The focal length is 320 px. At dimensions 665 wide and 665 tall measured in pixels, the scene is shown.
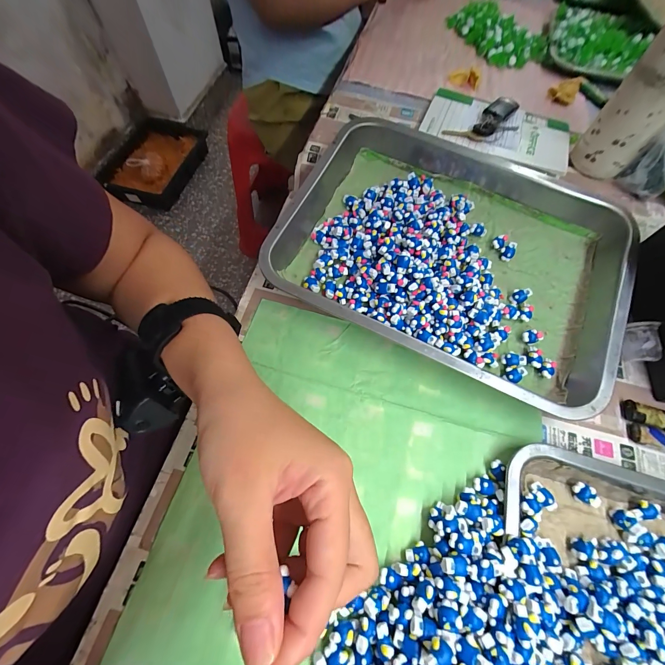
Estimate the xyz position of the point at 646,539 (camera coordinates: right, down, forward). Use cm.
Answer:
(25.4, 16.7, 25.6)

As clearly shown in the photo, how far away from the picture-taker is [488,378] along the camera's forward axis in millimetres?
277

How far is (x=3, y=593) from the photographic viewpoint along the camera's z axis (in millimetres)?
136

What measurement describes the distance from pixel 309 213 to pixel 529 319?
0.919 ft

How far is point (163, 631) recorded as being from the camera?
223 millimetres

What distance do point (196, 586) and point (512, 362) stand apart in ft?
1.094

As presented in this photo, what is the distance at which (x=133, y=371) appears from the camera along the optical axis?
257 millimetres

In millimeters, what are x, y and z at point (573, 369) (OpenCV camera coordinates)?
(243, 37, 318)

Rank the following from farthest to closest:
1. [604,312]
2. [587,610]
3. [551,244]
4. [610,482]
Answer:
[551,244] > [604,312] > [610,482] > [587,610]

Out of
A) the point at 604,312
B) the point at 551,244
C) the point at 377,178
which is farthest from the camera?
the point at 377,178

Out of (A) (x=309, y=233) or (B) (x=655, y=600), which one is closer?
(B) (x=655, y=600)

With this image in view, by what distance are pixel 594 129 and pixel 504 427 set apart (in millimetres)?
391

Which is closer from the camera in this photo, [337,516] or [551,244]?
[337,516]

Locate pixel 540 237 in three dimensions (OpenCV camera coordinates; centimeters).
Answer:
(24.9, -11.4, 37.9)

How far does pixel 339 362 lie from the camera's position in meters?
0.317

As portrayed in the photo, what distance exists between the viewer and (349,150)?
41.3 centimetres

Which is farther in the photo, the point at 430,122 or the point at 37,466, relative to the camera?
the point at 430,122

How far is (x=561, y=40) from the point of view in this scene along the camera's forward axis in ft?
1.743

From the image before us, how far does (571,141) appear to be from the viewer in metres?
0.441

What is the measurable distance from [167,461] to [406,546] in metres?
0.210

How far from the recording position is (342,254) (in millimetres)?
346

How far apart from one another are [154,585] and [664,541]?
1.315 ft

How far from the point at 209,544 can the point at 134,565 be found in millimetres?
54
